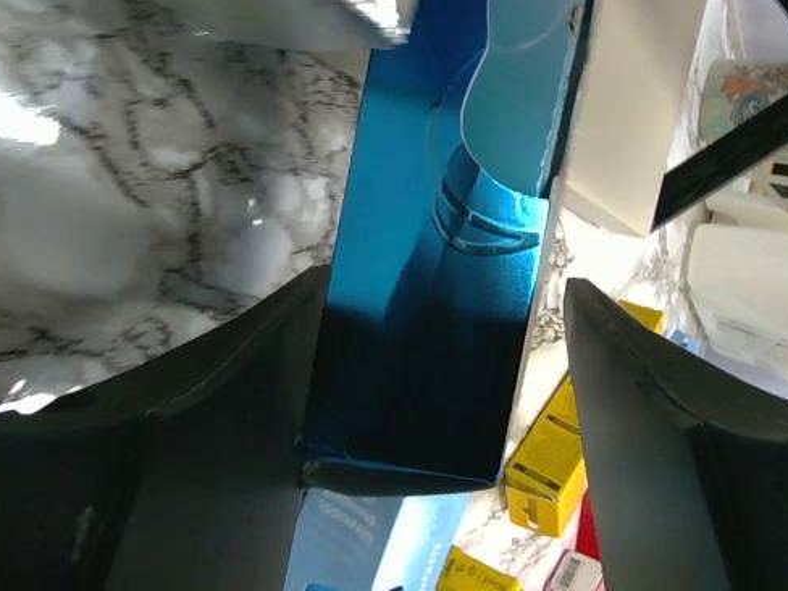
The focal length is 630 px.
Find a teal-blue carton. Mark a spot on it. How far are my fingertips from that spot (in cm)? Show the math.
Where the fingertips would meet: pixel (450, 291), depth ≈ 14.9 cm
Teal-blue carton: pixel (467, 107), depth ≈ 11.2 cm
Forward = object depth - fingertip depth = 11.2 - 14.9 = -3.7 cm
Right of the fingertips ≈ 0.5 cm
Down from the fingertips ≈ -3.7 cm
Total distance = √(forward² + right² + down²) = √((-3.7)² + 0.5² + (-3.7)²) = 5.3 cm
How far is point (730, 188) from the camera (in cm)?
59.7
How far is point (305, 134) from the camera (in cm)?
16.9
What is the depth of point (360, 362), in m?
0.11
